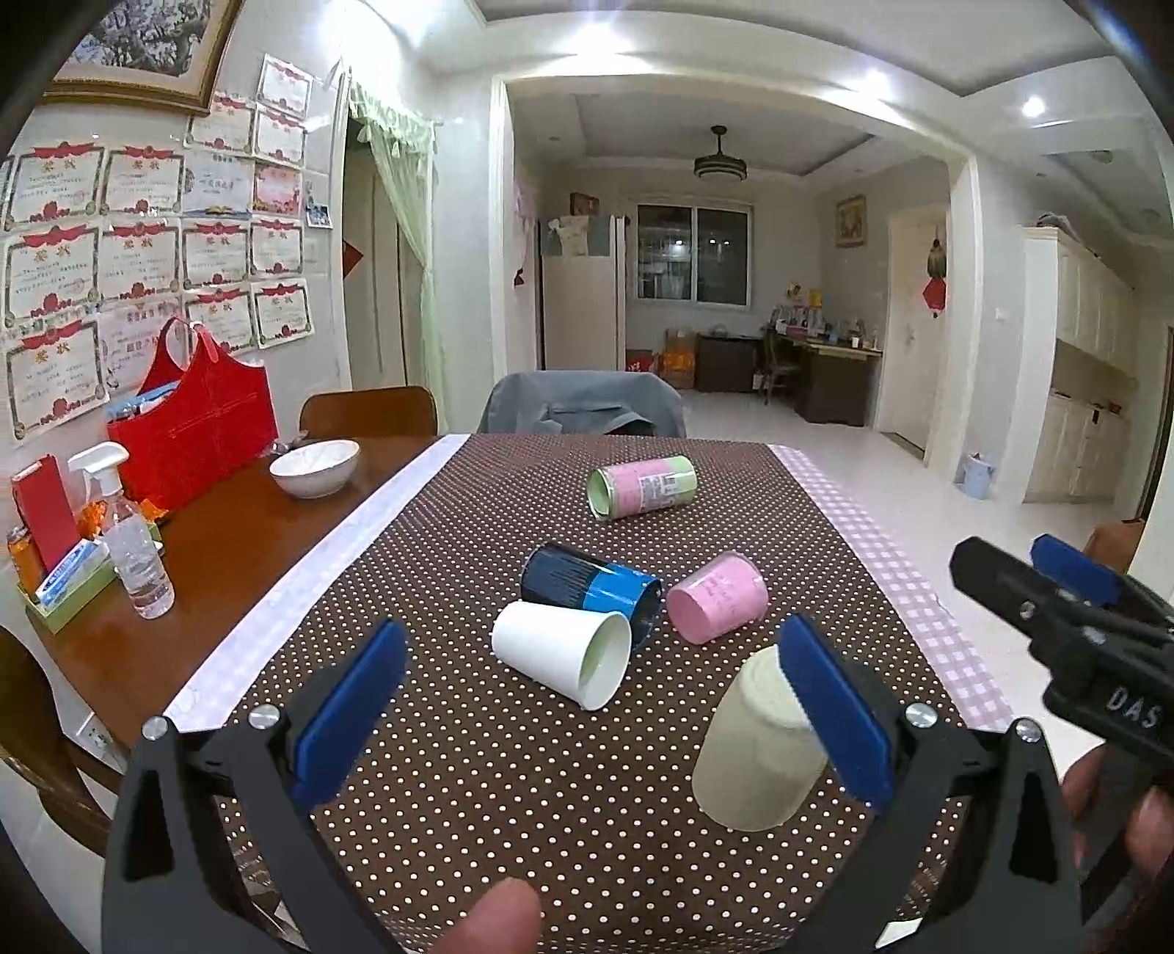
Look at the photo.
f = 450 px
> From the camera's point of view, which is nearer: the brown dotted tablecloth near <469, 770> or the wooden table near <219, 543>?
I'd say the brown dotted tablecloth.
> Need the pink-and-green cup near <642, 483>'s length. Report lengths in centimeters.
Best guess, 15.0 cm.
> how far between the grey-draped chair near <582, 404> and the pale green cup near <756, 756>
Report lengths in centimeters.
About 102.1 cm, straight-line.
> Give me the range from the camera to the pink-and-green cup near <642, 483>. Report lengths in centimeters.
56.3 cm from the camera.
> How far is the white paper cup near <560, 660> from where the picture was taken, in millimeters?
Looks like 289 mm.
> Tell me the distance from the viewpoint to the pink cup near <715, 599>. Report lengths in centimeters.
Depth: 35.0 cm.
